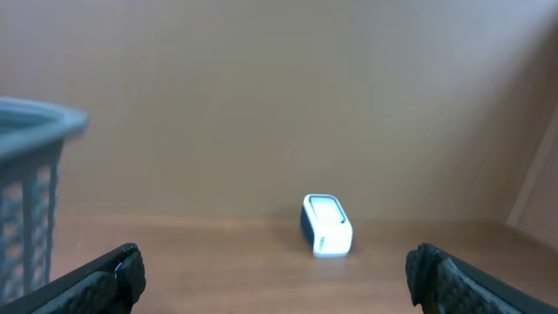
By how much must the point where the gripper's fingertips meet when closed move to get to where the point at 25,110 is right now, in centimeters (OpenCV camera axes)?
(-24.9, -8.0, 18.0)

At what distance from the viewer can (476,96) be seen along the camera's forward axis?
0.76 meters

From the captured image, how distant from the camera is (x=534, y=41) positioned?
0.74m

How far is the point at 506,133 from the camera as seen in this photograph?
824 millimetres

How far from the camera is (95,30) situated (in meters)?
0.51

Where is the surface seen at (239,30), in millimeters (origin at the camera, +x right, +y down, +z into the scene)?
(-81, -255, 563)

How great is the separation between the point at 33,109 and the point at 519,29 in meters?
1.01

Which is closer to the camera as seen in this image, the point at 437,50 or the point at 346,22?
the point at 346,22

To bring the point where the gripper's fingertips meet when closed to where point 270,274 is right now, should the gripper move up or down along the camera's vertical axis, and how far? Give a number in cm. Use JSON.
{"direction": "down", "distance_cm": 18.1}

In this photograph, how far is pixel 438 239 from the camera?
74.9cm

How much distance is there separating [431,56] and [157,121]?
65.3 cm

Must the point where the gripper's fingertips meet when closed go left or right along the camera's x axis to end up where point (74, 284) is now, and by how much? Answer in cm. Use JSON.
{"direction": "left", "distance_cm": 4.7}

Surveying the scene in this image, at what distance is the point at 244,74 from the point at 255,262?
1.254 feet

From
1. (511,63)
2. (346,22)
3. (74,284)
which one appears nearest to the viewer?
(74,284)

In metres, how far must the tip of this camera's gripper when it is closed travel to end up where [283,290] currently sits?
0.44

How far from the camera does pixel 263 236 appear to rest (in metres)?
0.64

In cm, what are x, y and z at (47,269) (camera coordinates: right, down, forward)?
(-23.3, 11.3, 28.1)

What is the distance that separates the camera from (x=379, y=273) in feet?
1.87

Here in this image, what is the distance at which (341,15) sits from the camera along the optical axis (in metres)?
0.60

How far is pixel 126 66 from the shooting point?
53.8 centimetres

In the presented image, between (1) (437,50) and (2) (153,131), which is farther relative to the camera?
(1) (437,50)

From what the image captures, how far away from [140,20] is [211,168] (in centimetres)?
32.2

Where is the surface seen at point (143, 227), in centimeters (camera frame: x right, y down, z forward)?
(-29.1, 14.8, 60.0)

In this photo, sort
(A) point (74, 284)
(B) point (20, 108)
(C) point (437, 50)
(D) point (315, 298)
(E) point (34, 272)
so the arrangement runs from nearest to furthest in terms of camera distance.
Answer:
(A) point (74, 284) < (E) point (34, 272) < (B) point (20, 108) < (D) point (315, 298) < (C) point (437, 50)

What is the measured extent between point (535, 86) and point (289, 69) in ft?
2.37

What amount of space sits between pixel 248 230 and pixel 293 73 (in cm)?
36.7
